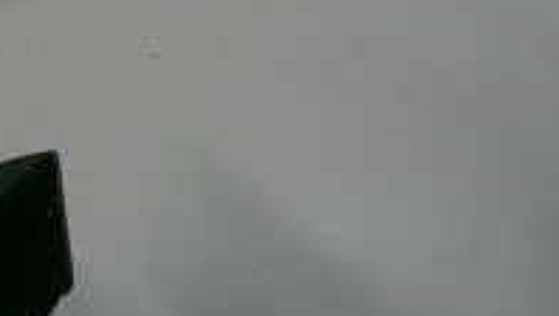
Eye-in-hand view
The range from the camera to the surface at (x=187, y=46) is 14.9 cm.
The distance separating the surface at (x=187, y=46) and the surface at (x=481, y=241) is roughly 8.2 cm.
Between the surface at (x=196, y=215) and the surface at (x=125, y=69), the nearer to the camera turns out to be the surface at (x=196, y=215).
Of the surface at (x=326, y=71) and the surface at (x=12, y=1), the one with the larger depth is the surface at (x=12, y=1).
